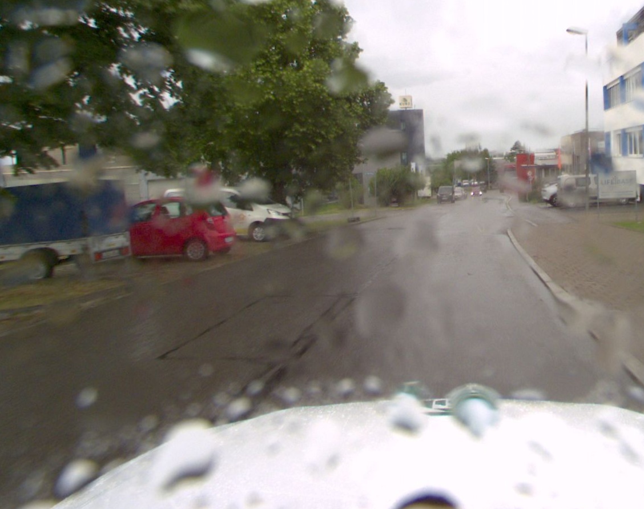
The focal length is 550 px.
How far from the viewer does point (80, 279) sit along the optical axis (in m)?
11.0

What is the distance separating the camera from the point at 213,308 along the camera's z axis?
7.99m

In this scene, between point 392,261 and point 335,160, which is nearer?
point 392,261

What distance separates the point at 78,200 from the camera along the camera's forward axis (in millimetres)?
11375

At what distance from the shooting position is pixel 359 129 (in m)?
20.8

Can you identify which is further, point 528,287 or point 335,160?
point 335,160

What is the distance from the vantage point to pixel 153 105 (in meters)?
11.7

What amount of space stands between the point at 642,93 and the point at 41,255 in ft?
88.9

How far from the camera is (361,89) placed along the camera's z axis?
840 inches

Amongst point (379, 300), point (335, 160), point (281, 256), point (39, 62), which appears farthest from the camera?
point (335, 160)

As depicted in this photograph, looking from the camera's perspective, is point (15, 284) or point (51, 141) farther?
point (15, 284)

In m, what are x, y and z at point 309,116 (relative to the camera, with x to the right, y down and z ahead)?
(-0.33, -4.27, 17.51)

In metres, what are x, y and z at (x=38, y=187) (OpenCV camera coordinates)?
(-5.08, -1.30, 11.54)

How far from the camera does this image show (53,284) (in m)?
10.9

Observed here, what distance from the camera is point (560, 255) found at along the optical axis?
36.1 feet

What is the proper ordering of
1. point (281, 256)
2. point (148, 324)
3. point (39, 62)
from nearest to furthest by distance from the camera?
point (148, 324) < point (39, 62) < point (281, 256)

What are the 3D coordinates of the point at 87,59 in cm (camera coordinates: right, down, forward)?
(-334, -286, 875)

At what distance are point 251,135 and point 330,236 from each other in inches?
165

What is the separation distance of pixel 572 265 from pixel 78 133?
28.5ft

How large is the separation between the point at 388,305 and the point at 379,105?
615 inches

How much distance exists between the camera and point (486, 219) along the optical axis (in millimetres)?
25220

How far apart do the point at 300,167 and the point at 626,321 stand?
18332mm

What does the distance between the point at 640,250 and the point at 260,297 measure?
7664mm
